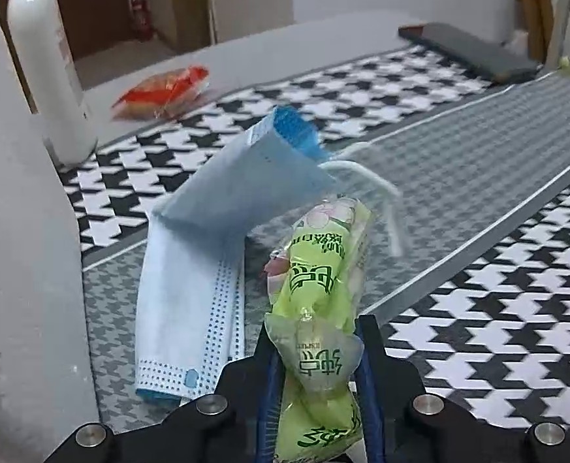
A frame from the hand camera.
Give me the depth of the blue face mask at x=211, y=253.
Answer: 7.1 inches
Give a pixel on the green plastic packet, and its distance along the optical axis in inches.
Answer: x=322, y=312, 4.0 inches
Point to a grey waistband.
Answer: Grey waistband not visible
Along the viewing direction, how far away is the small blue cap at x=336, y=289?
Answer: No small blue cap in this image
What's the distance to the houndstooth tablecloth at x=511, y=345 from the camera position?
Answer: 5.7 inches
